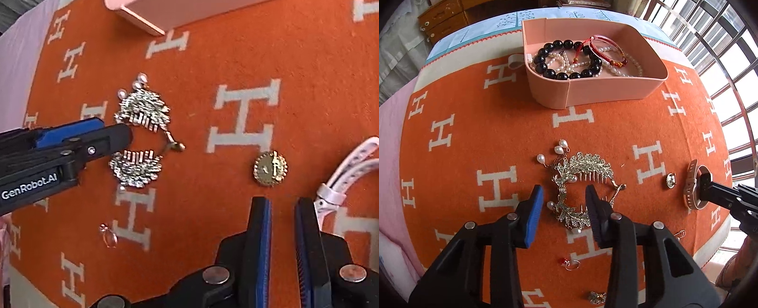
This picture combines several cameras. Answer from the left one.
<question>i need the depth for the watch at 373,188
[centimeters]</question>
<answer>~14.4 centimeters.</answer>
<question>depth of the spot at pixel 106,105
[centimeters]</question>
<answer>~30.7 centimeters.</answer>
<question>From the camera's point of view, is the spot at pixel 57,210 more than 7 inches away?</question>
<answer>Yes.</answer>
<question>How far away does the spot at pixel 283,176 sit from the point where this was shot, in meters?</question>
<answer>~0.176 meters.</answer>
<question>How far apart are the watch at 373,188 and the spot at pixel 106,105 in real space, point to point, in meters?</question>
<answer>~0.240 meters.</answer>
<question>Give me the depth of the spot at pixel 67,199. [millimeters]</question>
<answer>~324 millimeters.</answer>
